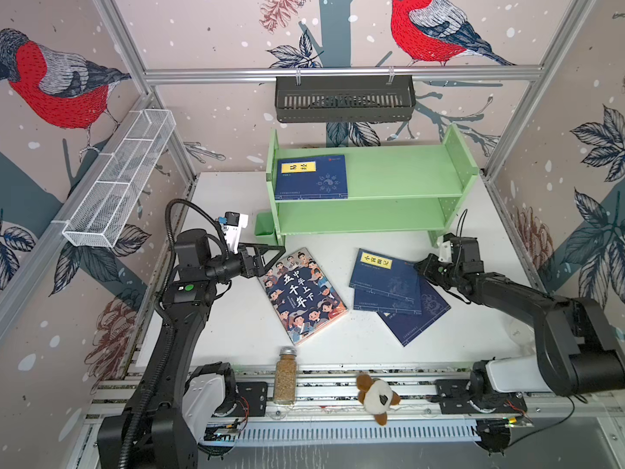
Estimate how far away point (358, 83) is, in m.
0.94
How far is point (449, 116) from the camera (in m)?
1.09
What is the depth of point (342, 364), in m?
0.81
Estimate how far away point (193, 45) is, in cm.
89.4
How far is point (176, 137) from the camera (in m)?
1.12
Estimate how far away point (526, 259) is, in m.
1.04
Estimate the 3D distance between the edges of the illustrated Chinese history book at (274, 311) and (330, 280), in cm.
17.6
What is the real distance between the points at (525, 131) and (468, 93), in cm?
24.4
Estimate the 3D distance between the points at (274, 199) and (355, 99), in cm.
50.5
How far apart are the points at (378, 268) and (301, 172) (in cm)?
37.2
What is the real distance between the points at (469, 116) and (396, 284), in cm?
63.6
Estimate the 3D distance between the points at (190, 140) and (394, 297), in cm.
88.6
